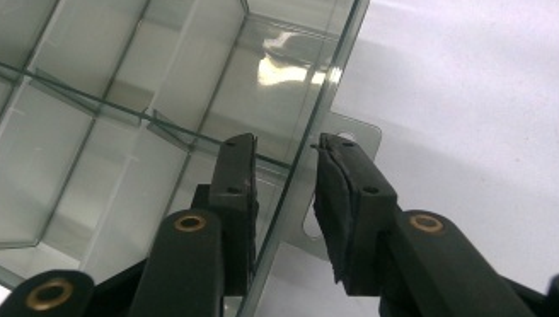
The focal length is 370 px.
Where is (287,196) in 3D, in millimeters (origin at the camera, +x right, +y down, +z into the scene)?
(2, 9, 90)

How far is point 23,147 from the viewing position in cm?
12.6

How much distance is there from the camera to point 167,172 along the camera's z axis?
5.39 inches

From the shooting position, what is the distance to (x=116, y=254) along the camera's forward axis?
119 millimetres

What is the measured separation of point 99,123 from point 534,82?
6.88 inches

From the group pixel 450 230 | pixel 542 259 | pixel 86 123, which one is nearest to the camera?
pixel 450 230

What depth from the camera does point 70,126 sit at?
0.481 feet

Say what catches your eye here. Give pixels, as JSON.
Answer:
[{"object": "box wall", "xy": [322, 97]}]

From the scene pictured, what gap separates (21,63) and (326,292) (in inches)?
6.75

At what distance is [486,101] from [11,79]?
0.669 ft

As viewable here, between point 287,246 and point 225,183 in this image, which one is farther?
point 287,246

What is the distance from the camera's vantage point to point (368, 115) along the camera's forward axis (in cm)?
14.7

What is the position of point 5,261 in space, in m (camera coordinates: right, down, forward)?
(-0.104, 0.039, 0.134)

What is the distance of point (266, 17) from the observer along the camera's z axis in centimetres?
16.0

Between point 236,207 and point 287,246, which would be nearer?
point 236,207

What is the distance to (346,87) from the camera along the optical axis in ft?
0.493

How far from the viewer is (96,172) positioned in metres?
0.154

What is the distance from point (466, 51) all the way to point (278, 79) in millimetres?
74
